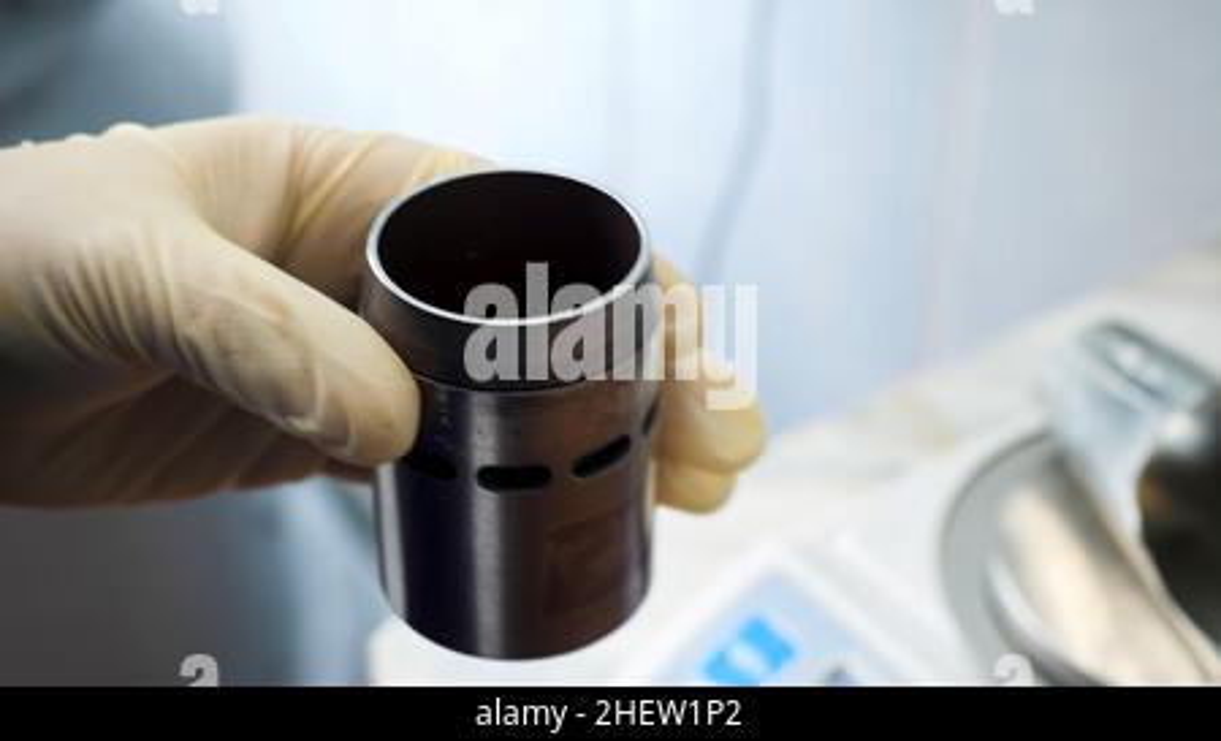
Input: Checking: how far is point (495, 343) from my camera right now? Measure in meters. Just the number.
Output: 0.411
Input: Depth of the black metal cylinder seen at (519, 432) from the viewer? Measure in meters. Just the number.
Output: 0.424
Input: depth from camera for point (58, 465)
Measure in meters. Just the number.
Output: 0.526
